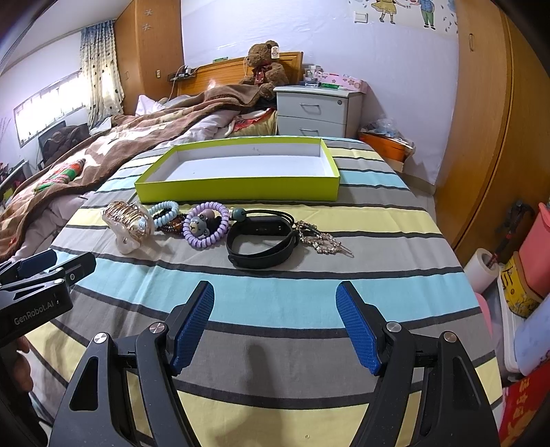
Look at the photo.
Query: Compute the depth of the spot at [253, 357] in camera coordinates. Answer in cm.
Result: The spot at [253, 357] sits about 12.3 centimetres away.
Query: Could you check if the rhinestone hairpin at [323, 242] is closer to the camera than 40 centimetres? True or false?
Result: True.
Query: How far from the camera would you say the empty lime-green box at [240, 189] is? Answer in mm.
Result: The empty lime-green box at [240, 189] sits about 250 millimetres away.
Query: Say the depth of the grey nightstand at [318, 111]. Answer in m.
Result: Approximately 0.917 metres.
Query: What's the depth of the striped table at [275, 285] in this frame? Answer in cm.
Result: Estimated at 16.7 centimetres.
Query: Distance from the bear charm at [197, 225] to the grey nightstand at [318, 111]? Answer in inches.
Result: Around 38.4 inches, point to point.
